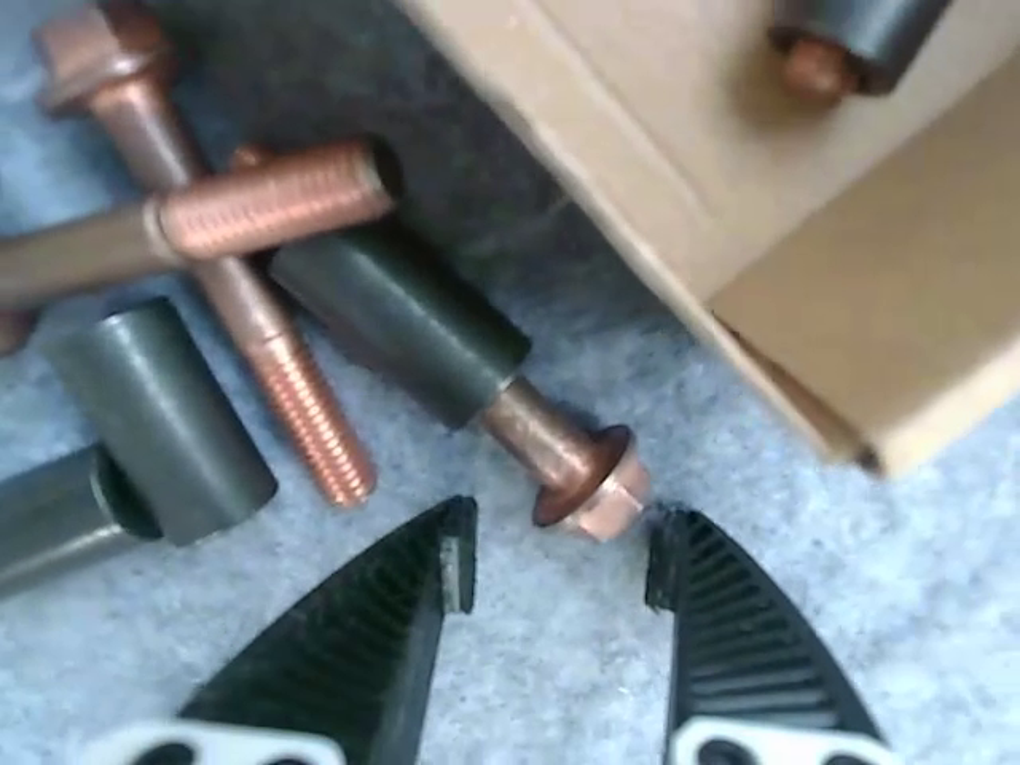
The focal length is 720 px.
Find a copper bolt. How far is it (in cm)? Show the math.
Position in the image: (593, 478)
Edges: (487, 431), (643, 505)
Size in pixels = sqrt((643 - 487)^2 + (505 - 431)^2) = 173 px
Actual size ≈ 2.5 cm
Distance = focal length * actual size / size in pixels = 720 * 2.5 / 173 = 10.4 cm
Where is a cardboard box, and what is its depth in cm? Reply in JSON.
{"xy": [848, 290], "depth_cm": 8.1}
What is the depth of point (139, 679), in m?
0.13
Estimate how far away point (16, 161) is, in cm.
10.1
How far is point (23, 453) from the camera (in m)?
0.11
